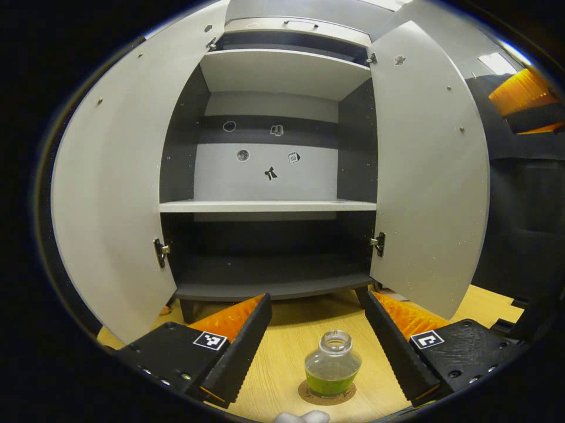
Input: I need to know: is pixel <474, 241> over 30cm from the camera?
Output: no
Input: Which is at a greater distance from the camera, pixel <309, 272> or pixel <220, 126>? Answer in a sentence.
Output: Comparing how far pixel <309, 272> and pixel <220, 126> are from the camera, the farther is pixel <220, 126>.
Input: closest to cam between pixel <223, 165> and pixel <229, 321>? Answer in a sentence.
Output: Measured from the camera, the closer of pixel <223, 165> and pixel <229, 321> is pixel <229, 321>.
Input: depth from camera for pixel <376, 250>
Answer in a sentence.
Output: In camera coordinates, pixel <376, 250> has a depth of 36.7cm.
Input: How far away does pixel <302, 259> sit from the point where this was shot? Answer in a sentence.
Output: The distance between the lens and pixel <302, 259> is 53.6cm.
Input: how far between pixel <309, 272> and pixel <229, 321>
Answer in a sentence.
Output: Between pixel <309, 272> and pixel <229, 321>, the distance is 36.4cm.
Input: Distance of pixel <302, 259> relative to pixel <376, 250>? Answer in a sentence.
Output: The real-world distance between pixel <376, 250> and pixel <302, 259> is approximately 23.1cm.
